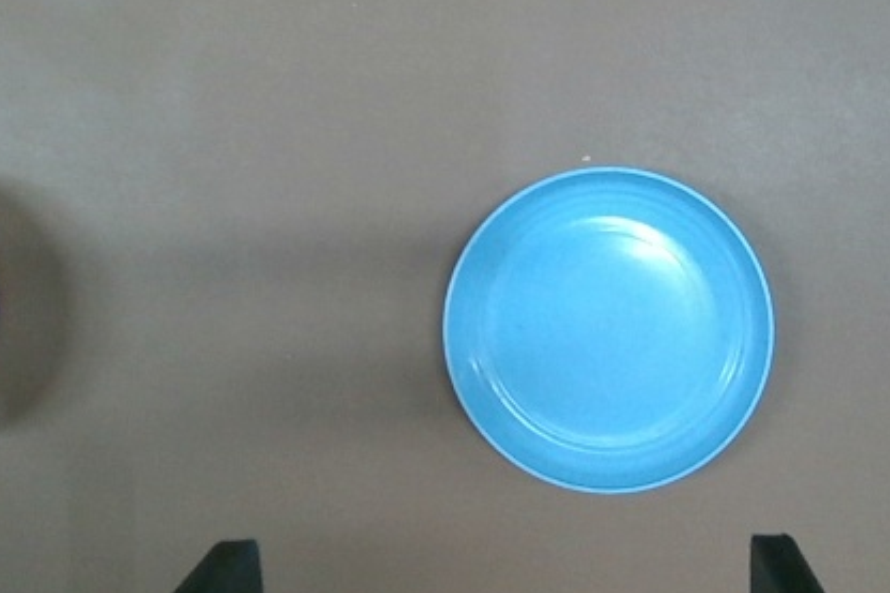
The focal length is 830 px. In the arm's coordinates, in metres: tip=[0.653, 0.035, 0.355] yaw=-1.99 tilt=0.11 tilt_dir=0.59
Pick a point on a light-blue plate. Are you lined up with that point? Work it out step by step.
Light-blue plate: pixel (610, 320)
Where the gripper would land: (594, 315)
Offset right in the image: about 0.010 m
Offset up in the image: about -0.002 m
Image right, in the arm's axes = (cos(yaw), sin(yaw)) = (cos(-1.99), sin(-1.99)) = (-0.407, -0.913)
Image up, in the arm's axes = (-sin(yaw), cos(yaw)) = (0.913, -0.407)
Move = offset right * image right + offset up * image up = 0.010 * (-0.407, -0.913) + (-0.002) * (0.913, -0.407) = (-0.006, -0.008) m
Target = tip + move = (0.653, 0.035) + (-0.006, -0.008) = (0.647, 0.027) m
Distance to move = sqrt((-0.006)^2 + (-0.008)^2) = 0.010 m
Lined up (within 0.02 m)? 0.010 < 0.02, so yes
